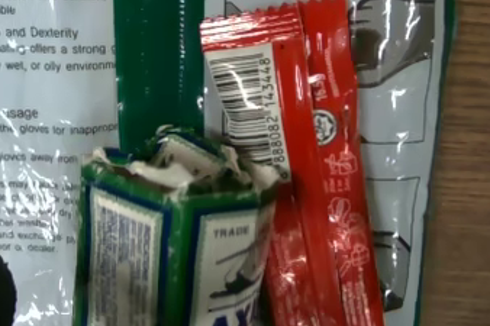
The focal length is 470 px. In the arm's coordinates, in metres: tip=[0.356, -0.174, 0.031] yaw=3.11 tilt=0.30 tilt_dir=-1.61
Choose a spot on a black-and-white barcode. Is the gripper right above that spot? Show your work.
Black-and-white barcode: at (239, 67)
Spot straight below the gripper: (254, 276)
Gap right in the image: about -0.004 m
Gap up in the image: about 0.042 m
Image right, in the arm's axes = (cos(yaw), sin(yaw)) = (cos(3.11), sin(3.11)) = (-1.000, 0.032)
Image up, in the arm's axes = (-sin(yaw), cos(yaw)) = (-0.032, -1.000)
Move = gap right * image right + gap up * image up = -0.004 * (-1.000, 0.032) + 0.042 * (-0.032, -1.000) = (0.003, -0.042) m
Goal = tip + move = (0.356, -0.174) + (0.003, -0.042) = (0.359, -0.216) m
Distance to move = sqrt(0.003^2 + (-0.042)^2) = 0.042 m
Lined up (within 0.02 m)? 0.042 >= 0.02, so no
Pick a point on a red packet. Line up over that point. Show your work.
Red packet: at (324, 13)
Spot straight below the gripper: (254, 276)
Gap right in the image: about 0.014 m
Gap up in the image: about 0.054 m
Image right, in the arm's axes = (cos(yaw), sin(yaw)) = (cos(3.11), sin(3.11)) = (-1.000, 0.032)
Image up, in the arm's axes = (-sin(yaw), cos(yaw)) = (-0.032, -1.000)
Move = gap right * image right + gap up * image up = 0.014 * (-1.000, 0.032) + 0.054 * (-0.032, -1.000) = (-0.016, -0.054) m
Goal = tip + move = (0.356, -0.174) + (-0.016, -0.054) = (0.340, -0.228) m
Distance to move = sqrt((-0.016)^2 + (-0.054)^2) = 0.056 m
Lined up to begin with (within 0.02 m)? 0.056 >= 0.02, so no
